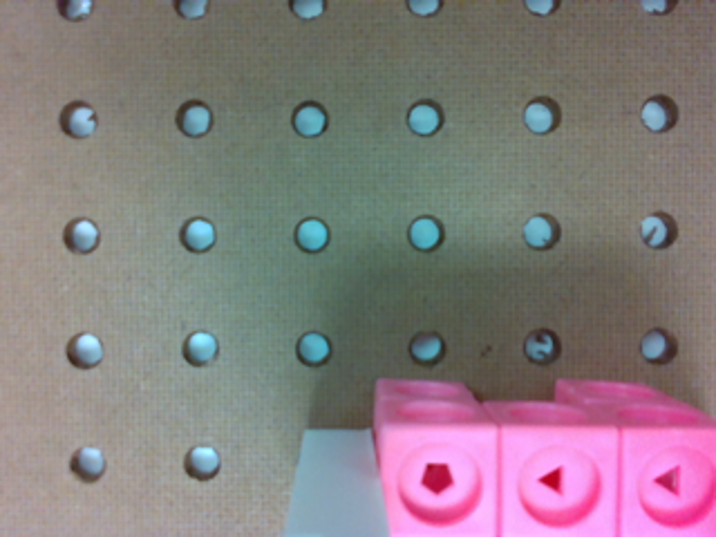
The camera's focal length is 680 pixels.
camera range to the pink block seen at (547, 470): 4.6 in
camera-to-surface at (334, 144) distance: 5.8 in
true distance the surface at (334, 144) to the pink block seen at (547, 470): 3.0 in
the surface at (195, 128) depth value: 5.9 in
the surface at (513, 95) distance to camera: 5.8 in
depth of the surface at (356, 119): 5.8 in
